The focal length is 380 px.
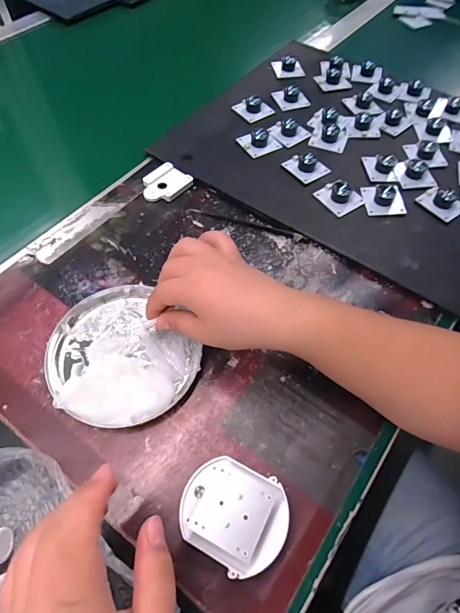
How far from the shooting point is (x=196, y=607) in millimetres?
248

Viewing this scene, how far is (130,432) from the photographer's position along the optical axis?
0.304m

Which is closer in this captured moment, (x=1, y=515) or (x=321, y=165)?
(x=1, y=515)

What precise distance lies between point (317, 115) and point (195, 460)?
0.453 m

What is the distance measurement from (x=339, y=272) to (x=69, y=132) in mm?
773

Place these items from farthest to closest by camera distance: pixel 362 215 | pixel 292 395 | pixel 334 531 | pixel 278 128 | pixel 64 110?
pixel 64 110, pixel 278 128, pixel 362 215, pixel 292 395, pixel 334 531

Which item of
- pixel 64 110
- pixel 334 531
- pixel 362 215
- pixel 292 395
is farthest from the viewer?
pixel 64 110

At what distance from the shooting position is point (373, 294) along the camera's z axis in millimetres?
378

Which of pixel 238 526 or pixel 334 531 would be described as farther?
pixel 334 531

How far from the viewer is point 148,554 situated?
19.9 cm

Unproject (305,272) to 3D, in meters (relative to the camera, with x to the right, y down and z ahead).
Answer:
(0.077, -0.035, 0.391)

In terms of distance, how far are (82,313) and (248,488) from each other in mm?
216

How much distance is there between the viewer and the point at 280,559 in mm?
263

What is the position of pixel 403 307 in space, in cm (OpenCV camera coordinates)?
(16.8, 0.1, 37.2)

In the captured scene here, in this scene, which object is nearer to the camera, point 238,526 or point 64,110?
point 238,526

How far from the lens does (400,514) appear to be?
0.459 meters

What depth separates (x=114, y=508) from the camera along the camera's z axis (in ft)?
0.904

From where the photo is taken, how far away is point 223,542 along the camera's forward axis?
23.1cm

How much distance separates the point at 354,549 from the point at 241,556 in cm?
34.7

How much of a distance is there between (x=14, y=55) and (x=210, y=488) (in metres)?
0.840

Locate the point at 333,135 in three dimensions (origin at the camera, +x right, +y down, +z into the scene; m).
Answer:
(0.131, -0.217, 0.485)

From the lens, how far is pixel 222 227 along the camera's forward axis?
0.420m

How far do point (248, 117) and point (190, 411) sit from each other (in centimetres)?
39.9
